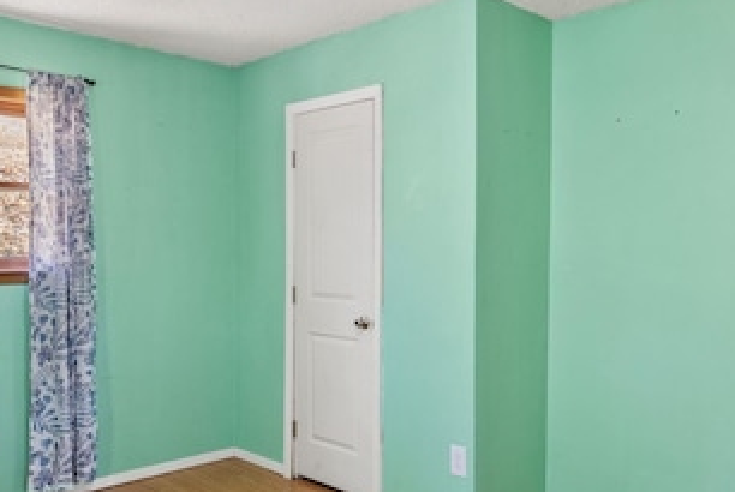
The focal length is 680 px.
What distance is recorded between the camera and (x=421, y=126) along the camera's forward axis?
3360 millimetres

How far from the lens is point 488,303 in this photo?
3.19 m

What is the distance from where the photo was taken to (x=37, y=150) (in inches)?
138

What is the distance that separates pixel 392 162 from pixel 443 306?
791 mm

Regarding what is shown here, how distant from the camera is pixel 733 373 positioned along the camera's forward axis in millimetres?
2945

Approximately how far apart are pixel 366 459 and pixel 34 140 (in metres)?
2.40

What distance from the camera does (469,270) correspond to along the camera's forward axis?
313 cm

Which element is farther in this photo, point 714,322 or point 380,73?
point 380,73

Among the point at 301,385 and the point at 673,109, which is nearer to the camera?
the point at 673,109

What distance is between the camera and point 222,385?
4.33 m

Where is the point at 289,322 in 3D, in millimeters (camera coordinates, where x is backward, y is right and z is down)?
(-4061, -468, 462)

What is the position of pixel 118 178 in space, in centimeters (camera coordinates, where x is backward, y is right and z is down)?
(-386, -142, -38)

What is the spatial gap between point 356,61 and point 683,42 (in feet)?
5.16

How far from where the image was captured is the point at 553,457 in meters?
3.51

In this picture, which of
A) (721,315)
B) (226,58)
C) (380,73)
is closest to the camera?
(721,315)

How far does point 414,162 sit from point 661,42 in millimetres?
1244

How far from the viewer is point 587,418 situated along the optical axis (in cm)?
339

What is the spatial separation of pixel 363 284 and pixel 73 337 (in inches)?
61.8

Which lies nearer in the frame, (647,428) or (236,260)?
(647,428)

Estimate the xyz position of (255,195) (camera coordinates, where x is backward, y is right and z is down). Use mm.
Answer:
(-4319, -710, -316)

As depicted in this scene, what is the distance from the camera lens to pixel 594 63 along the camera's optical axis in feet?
11.3

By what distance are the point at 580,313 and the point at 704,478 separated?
907 millimetres

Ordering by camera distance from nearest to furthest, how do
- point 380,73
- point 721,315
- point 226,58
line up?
point 721,315 < point 380,73 < point 226,58
